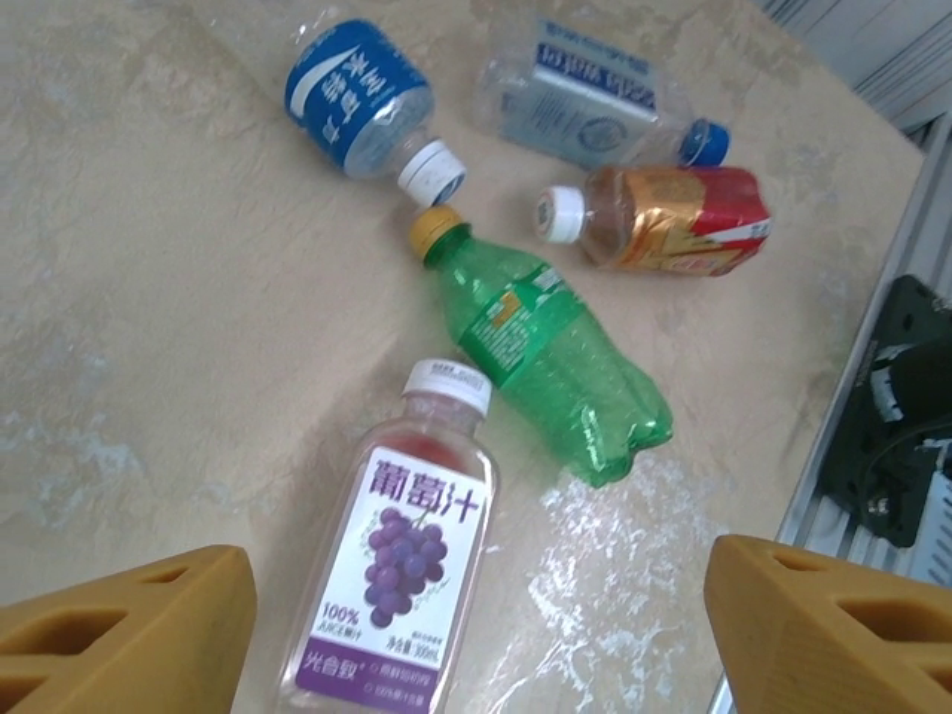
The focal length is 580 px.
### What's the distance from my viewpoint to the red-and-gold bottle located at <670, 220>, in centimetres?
31.1

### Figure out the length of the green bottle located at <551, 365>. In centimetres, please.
15.6

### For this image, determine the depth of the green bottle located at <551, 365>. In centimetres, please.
26.3

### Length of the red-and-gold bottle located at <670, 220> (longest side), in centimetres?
13.4

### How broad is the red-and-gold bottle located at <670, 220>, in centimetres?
5.7

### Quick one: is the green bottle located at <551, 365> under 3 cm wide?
no

